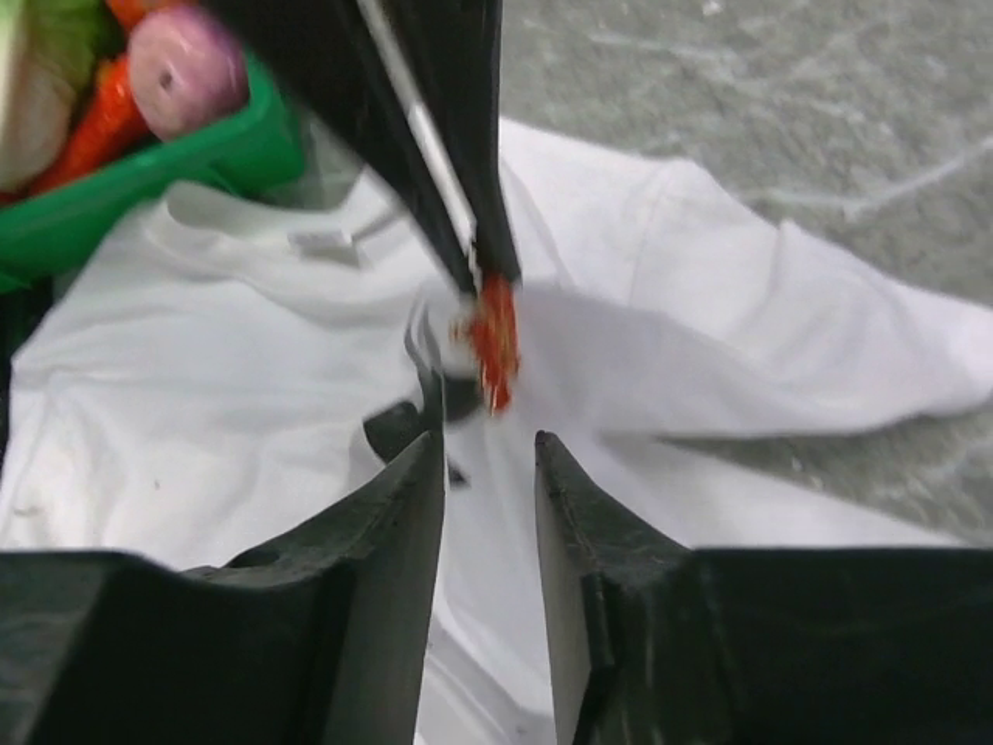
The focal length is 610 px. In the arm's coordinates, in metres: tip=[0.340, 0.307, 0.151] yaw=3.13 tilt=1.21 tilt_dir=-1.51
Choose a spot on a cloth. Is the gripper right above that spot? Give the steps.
Cloth: at (197, 388)
Spot straight below the gripper: (555, 506)
Gap right in the picture ≈ -0.195 m
Gap up in the picture ≈ 0.065 m
Picture right, in the arm's axes = (cos(yaw), sin(yaw)) = (cos(3.13), sin(3.13)) = (-1.000, 0.012)
Picture up, in the arm's axes = (-sin(yaw), cos(yaw)) = (-0.012, -1.000)
Move = gap right × picture right + gap up × picture up = -0.195 × (-1.000, 0.012) + 0.065 × (-0.012, -1.000) = (0.194, -0.067) m
Target = tip + move = (0.340, 0.307) + (0.194, -0.067) = (0.534, 0.240) m
Distance to move = √(0.194² + (-0.067)²) = 0.205 m
Lined up (within 0.02 m)? 0.205 ≥ 0.02, so no
